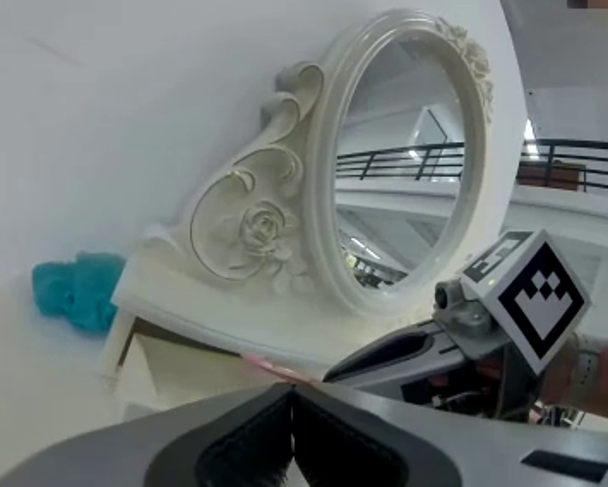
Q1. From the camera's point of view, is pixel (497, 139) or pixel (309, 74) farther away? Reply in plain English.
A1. Pixel (497, 139) is more distant.

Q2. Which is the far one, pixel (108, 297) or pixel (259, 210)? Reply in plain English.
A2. Pixel (259, 210) is further.

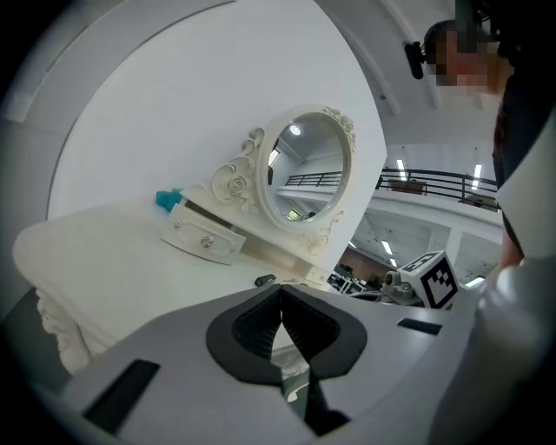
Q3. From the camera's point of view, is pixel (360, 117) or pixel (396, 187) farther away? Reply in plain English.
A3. Pixel (396, 187) is more distant.

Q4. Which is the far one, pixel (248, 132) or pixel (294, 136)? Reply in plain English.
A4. Pixel (294, 136) is further.

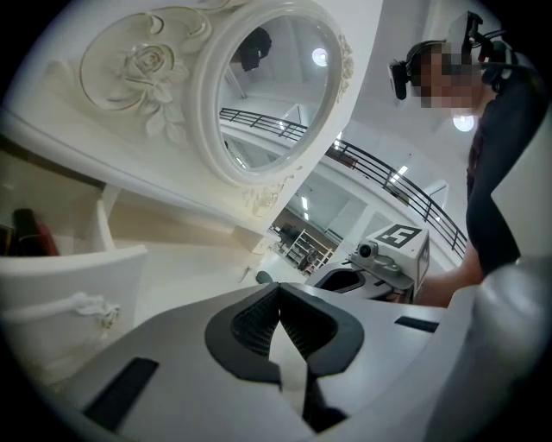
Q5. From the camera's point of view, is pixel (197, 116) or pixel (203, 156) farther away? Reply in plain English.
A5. Pixel (203, 156) is more distant.

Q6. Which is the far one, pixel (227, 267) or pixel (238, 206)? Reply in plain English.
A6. Pixel (238, 206) is further.

